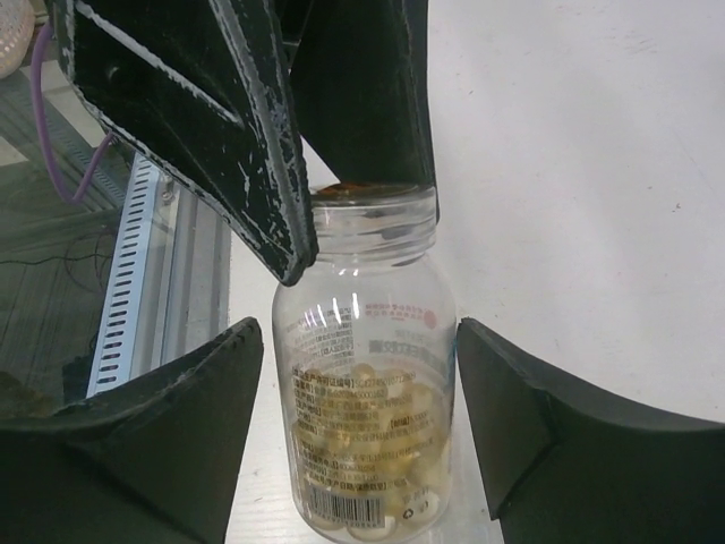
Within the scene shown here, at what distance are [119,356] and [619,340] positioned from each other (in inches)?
16.52

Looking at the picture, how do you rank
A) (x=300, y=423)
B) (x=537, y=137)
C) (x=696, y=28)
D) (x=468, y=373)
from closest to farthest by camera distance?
(x=300, y=423) → (x=468, y=373) → (x=537, y=137) → (x=696, y=28)

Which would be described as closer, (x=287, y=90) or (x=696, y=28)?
(x=287, y=90)

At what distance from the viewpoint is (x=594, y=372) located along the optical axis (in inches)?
12.91

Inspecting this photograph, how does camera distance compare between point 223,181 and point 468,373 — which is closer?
point 223,181

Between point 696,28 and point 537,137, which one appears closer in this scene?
point 537,137

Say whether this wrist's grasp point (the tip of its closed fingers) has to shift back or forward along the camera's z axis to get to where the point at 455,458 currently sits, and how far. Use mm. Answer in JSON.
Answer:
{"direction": "forward", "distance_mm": 164}

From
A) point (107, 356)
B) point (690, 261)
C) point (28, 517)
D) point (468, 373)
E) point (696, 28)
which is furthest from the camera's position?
point (696, 28)

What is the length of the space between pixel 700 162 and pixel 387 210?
1.458 feet

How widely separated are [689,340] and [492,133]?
260 millimetres

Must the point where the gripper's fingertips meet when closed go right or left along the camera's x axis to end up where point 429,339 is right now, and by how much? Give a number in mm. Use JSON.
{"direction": "right", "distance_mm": 17}

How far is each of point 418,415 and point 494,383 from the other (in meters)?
0.020

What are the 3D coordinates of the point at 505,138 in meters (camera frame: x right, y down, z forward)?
(0.145, -0.140, 0.451)

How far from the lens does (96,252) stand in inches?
37.04

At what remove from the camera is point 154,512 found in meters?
0.073

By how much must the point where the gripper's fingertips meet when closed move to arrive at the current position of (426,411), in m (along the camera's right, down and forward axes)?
(0.017, 0.017, -0.039)

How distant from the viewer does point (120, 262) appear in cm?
44.6

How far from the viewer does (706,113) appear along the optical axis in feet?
1.418

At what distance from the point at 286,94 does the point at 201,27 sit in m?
0.025

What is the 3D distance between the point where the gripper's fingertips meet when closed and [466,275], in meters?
0.249

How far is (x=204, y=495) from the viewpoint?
0.095 metres

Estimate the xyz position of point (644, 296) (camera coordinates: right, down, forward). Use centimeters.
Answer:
(22.5, 1.7, 35.1)

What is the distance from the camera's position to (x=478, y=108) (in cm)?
47.7

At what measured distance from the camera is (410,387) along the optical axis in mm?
107

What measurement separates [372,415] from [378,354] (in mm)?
15

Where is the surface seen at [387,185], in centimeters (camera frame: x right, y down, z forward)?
(0.7, -2.6, 12.8)

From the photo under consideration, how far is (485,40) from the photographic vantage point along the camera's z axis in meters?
0.533
